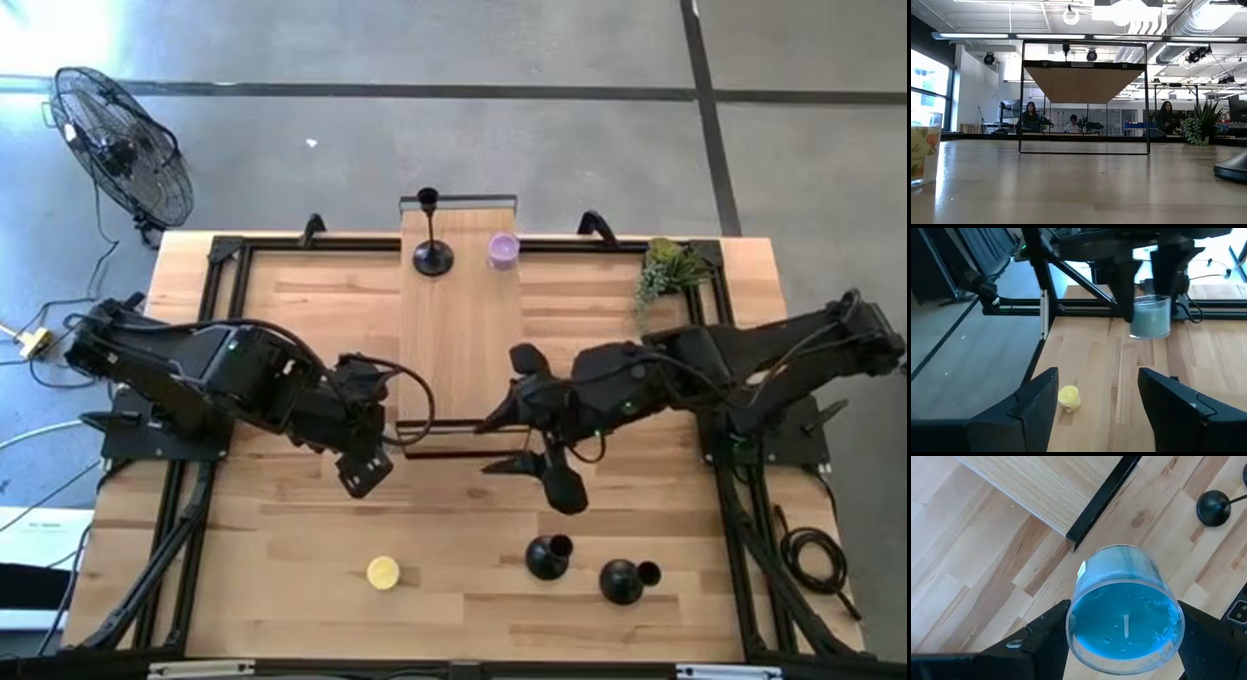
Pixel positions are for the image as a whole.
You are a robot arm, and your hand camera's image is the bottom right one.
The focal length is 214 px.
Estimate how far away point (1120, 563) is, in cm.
9.5
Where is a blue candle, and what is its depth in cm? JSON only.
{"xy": [1124, 609], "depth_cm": 9.1}
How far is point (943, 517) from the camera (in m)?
0.340
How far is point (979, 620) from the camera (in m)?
0.353
